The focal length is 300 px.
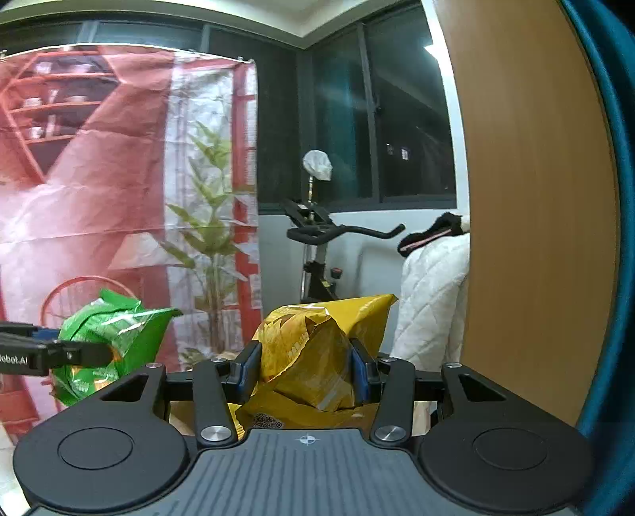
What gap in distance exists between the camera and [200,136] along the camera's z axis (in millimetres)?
1015

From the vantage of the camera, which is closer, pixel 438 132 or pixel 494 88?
pixel 494 88

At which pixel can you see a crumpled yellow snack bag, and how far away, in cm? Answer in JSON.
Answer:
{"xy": [318, 357], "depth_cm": 11.4}

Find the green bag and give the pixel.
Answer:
(107,337)

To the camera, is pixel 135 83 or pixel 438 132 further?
pixel 438 132

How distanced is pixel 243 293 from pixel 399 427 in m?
1.198

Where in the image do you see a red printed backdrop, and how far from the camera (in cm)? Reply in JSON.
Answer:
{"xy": [99, 199], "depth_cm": 80.7}

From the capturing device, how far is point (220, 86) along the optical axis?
102.6cm

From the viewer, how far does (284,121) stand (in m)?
1.739

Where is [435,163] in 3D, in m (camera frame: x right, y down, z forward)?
(0.625, -0.547, 1.269)

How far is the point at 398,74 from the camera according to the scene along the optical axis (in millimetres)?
1305

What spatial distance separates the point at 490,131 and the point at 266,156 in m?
1.456

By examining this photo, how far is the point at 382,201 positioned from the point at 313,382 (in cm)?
155.2

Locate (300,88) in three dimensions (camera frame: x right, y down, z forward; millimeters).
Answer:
(-42, -1307, 1774)

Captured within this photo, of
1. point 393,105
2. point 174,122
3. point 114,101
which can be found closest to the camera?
point 114,101

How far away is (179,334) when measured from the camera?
41.76 inches

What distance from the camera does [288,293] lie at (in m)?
1.779

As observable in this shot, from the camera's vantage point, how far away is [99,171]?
2.587 feet

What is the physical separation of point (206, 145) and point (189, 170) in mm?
126

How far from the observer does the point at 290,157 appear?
1.807 m
